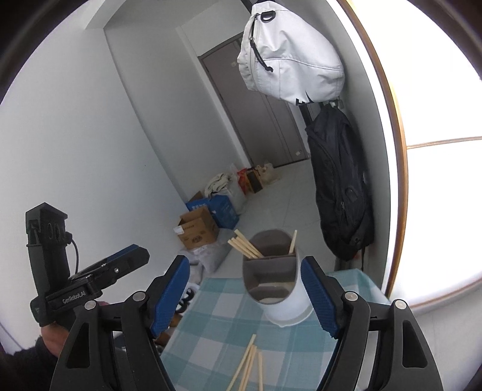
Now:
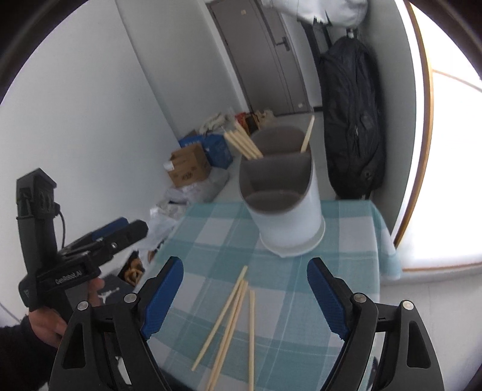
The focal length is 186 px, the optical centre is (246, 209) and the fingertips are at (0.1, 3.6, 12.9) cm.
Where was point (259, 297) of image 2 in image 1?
[265, 357]
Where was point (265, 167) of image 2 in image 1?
[262, 265]
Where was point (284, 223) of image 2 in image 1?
[281, 304]
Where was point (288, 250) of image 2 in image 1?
[286, 322]
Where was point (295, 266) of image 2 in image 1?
[292, 333]
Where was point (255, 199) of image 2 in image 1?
[256, 290]
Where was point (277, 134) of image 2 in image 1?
[270, 236]
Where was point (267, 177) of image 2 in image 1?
[265, 271]
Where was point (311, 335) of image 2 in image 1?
[304, 383]
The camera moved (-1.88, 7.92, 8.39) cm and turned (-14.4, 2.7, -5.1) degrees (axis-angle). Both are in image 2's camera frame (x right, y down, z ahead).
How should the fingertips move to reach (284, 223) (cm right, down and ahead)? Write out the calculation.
In image 1: (281, 304)
Lens distortion: too large to triangulate
Estimated depth ~ 23.6 cm
Right of the camera = (x - centre x) * depth / focal length = (284 - 246) * 23.6 / 186 = 4.8 cm
Down from the camera = (y - centre y) * depth / focal length = (223 - 209) * 23.6 / 186 = 1.8 cm
Offset = (right, down, depth) - fingertips = (4.8, 1.8, 23.6) - (0.1, 3.6, 12.9) = (4.7, -1.8, 10.7) cm
Between the fingers? no
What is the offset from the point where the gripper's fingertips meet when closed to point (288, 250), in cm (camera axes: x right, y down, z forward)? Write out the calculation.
In image 1: (286, 322)
Lens distortion: too large to triangulate
Estimated depth ~ 27.6 cm
Right of the camera ~ 6.4 cm
Down from the camera ~ 6.4 cm
Offset = (right, down, depth) - fingertips = (6.4, 6.4, 27.6) - (0.1, 3.6, 12.9) = (6.3, 2.8, 14.7) cm
Between the fingers? no
